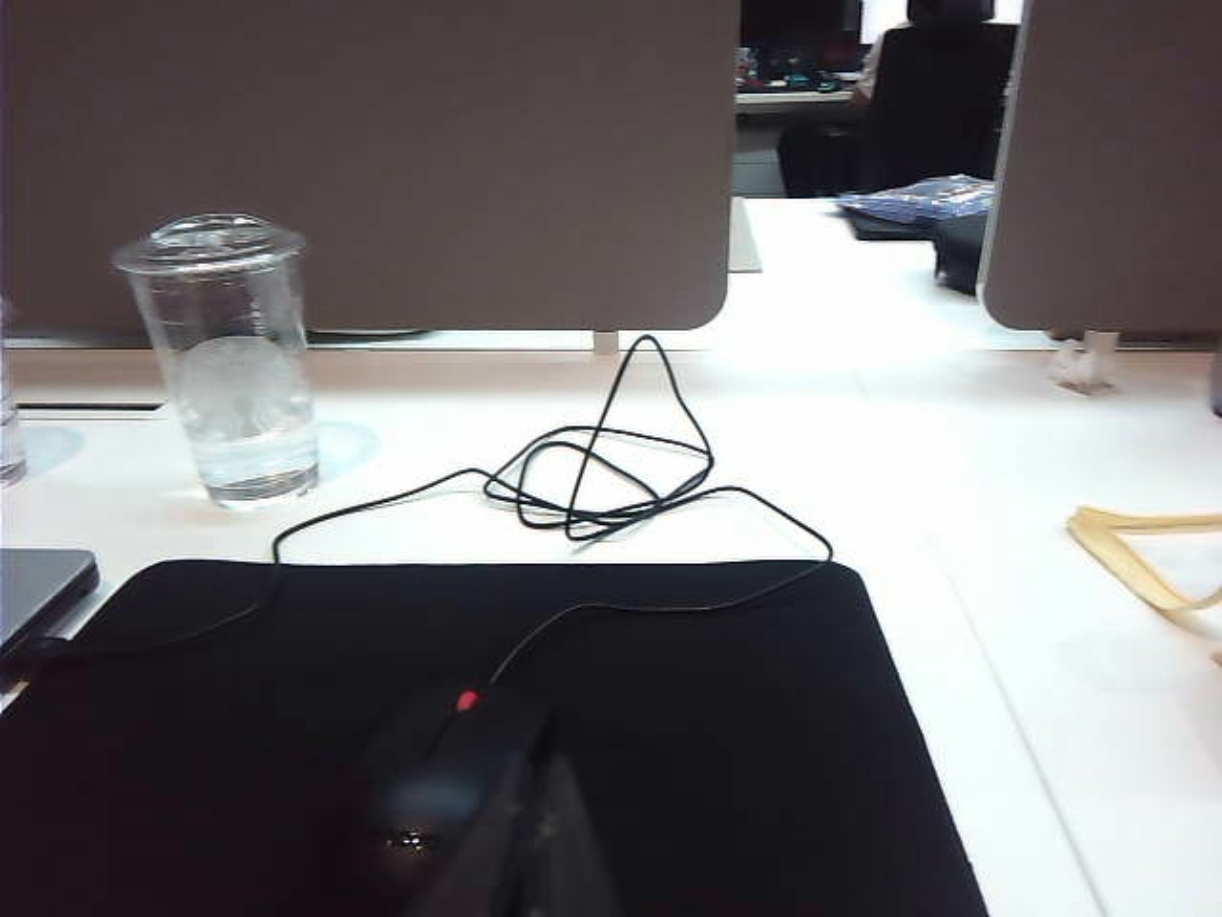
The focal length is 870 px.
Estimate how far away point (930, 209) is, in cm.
108.5
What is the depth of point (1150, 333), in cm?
69.5
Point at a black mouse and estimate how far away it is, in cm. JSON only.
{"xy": [422, 812], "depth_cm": 26.5}
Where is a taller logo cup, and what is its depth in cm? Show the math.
Position in the image: (226, 365)
Edges: (195, 216), (302, 492)
Apparent span = sqrt((302 - 195)^2 + (492 - 216)^2) = 296 px
Real span: about 16.5 cm
Distance from the camera = focal length * real span / apparent span = 870 * 16.5 / 296 = 48.5 cm
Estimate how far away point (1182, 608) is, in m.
0.391
